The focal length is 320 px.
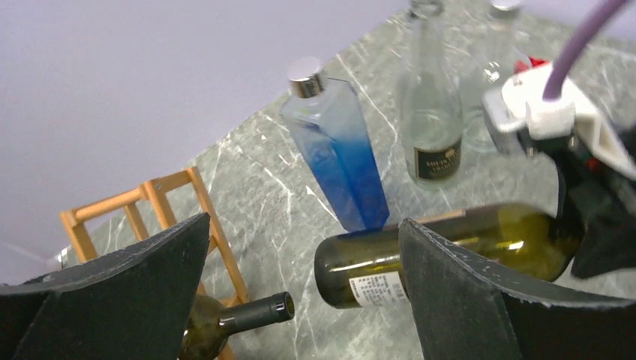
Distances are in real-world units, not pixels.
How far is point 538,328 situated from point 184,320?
0.113 meters

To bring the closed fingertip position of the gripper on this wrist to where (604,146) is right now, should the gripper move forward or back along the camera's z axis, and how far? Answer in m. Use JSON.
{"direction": "forward", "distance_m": 0.030}

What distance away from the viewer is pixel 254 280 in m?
0.538

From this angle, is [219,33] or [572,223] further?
[219,33]

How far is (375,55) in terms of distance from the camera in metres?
0.759

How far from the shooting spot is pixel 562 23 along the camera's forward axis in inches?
25.00

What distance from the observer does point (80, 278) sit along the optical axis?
74 mm

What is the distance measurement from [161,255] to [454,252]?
92 mm

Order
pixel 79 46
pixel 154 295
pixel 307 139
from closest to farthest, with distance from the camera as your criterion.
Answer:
1. pixel 154 295
2. pixel 307 139
3. pixel 79 46

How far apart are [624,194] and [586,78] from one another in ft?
1.685

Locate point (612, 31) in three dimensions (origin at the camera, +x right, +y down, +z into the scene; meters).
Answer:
(0.547, -0.278, 0.595)

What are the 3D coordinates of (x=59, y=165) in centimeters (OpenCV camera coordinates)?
(-50.1, -3.3, 62.2)

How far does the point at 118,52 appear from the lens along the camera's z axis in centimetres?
56.3

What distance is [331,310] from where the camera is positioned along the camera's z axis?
1.554ft

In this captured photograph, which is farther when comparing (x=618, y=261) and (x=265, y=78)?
(x=265, y=78)

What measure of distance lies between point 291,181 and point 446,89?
0.336 m

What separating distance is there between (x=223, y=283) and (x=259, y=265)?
67mm

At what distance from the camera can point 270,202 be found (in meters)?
0.617

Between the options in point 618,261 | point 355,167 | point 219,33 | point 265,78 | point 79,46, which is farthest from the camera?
point 265,78

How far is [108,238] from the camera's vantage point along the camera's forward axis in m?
0.700

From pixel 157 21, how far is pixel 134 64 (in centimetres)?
8.9

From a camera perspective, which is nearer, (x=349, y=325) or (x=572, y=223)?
(x=572, y=223)

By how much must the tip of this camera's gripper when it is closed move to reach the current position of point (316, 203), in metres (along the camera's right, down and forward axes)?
(0.006, 0.021, 0.434)

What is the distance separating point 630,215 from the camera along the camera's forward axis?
176 millimetres

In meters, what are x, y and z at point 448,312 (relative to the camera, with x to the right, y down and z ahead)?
(0.038, 0.037, 0.093)

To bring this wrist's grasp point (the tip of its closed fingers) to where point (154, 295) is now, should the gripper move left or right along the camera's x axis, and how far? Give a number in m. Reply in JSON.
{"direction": "left", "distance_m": 0.044}

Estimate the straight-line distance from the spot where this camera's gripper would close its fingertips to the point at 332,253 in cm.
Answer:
17.2
